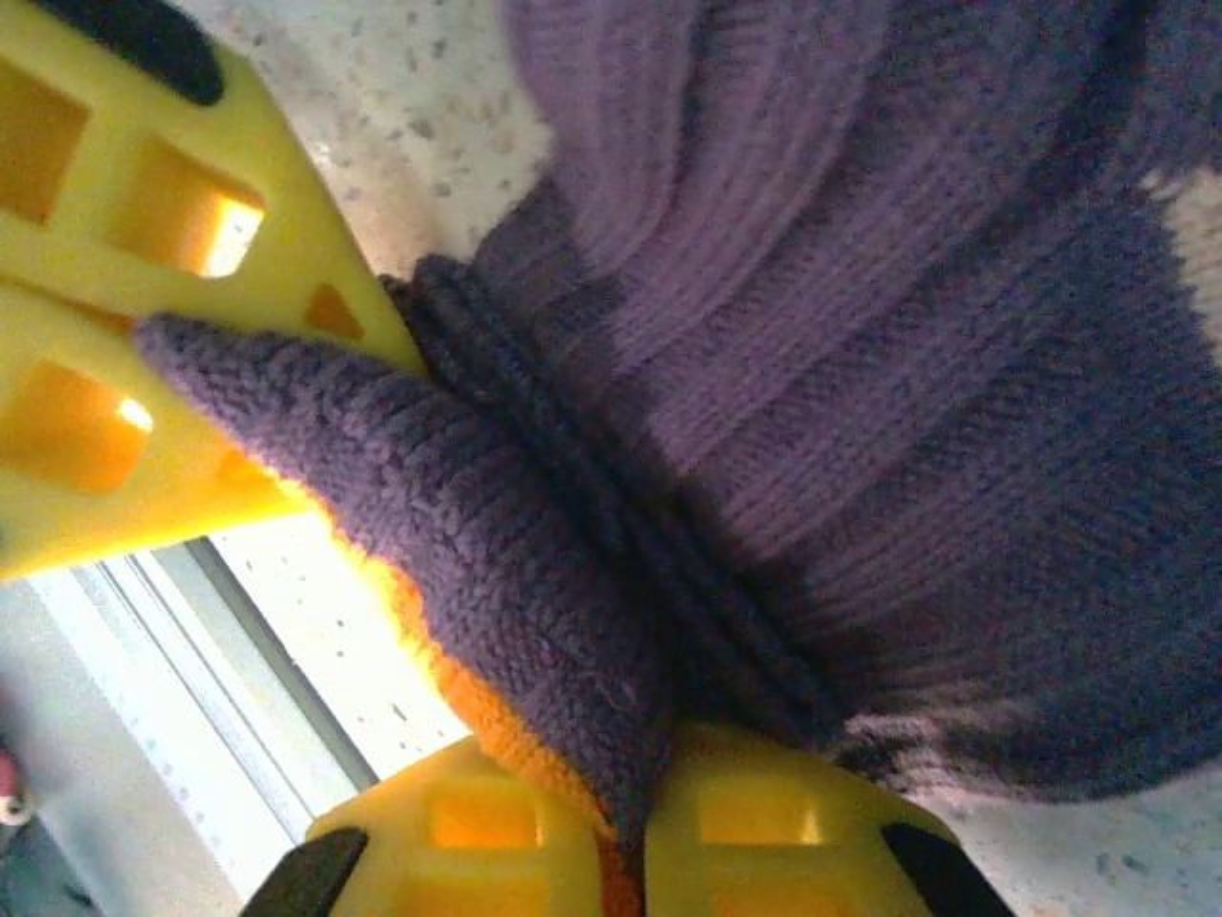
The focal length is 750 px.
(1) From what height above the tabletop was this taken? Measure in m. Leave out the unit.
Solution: 0.073
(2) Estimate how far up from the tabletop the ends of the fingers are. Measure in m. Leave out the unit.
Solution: 0.016
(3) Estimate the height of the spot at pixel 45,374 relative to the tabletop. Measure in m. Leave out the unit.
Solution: 0.052
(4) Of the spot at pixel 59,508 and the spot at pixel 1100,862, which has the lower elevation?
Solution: spot at pixel 1100,862
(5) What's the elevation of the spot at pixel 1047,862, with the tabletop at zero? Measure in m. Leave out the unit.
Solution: 0.000
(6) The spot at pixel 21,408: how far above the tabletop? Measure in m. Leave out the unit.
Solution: 0.054
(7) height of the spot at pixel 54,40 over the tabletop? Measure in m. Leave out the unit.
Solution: 0.044
